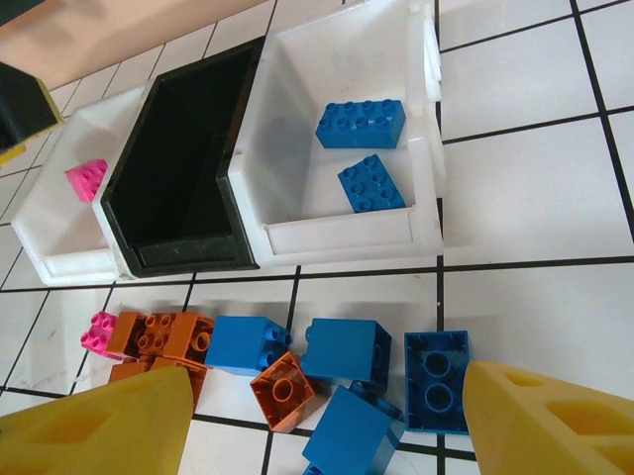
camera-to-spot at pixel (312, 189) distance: 31.2cm
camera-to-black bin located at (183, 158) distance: 36.5cm
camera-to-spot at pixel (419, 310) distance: 23.3cm
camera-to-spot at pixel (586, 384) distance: 18.2cm
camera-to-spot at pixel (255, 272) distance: 30.1cm
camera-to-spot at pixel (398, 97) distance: 32.2cm
